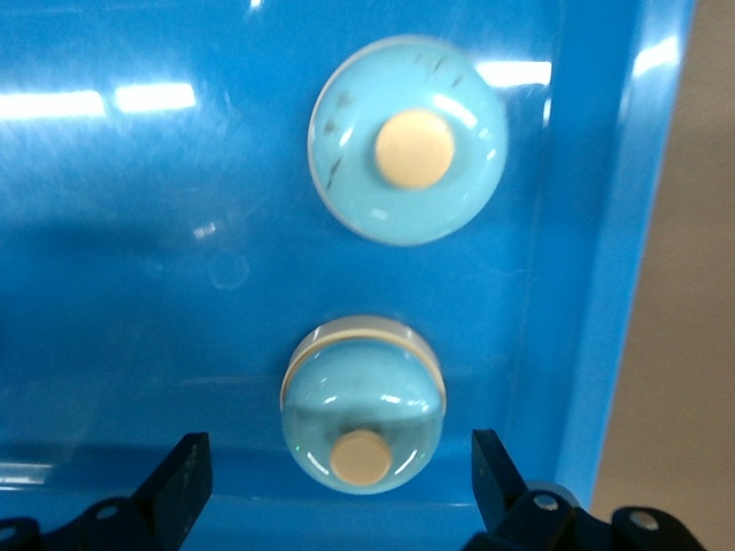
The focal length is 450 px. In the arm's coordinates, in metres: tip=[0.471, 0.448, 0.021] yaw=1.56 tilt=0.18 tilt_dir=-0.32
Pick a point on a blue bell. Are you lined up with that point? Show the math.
Blue bell: at (363, 408)
Going straight down, the gripper lands at: (341, 439)
Offset right in the image: about 0.010 m
Offset up in the image: about 0.024 m
Image right, in the arm's axes = (cos(yaw), sin(yaw)) = (cos(1.56), sin(1.56)) = (0.011, 1.000)
Image up, in the arm's axes = (-sin(yaw), cos(yaw)) = (-1.000, 0.011)
Move = offset right * image right + offset up * image up = 0.010 * (0.011, 1.000) + 0.024 * (-1.000, 0.011) = (-0.024, 0.010) m
Goal = tip + move = (0.471, 0.448) + (-0.024, 0.010) = (0.447, 0.458) m
Distance to move = sqrt((-0.024)^2 + 0.010^2) = 0.026 m
Lined up (within 0.02 m)? 0.026 >= 0.02, so no
